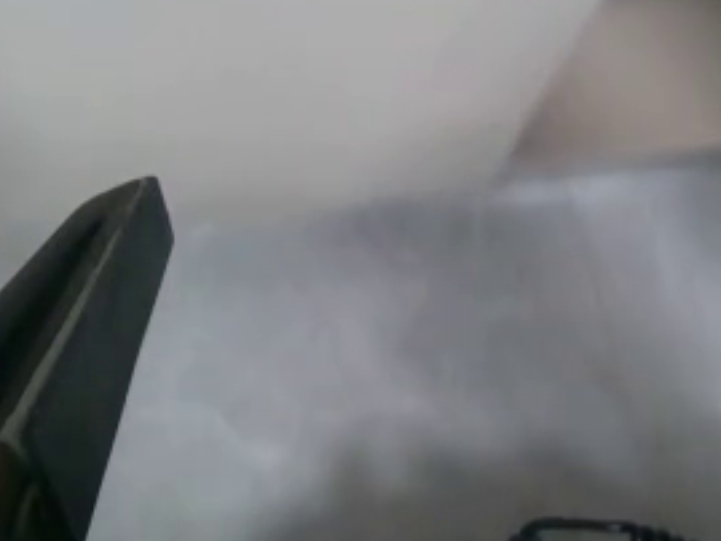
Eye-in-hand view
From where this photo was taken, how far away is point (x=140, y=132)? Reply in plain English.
I'd say 546 millimeters.

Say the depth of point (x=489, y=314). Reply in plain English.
The camera is 818 millimeters from point (x=489, y=314).

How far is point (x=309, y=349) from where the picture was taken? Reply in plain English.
787 millimeters or so.

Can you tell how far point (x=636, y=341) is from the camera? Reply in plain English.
Roughly 828 millimeters.

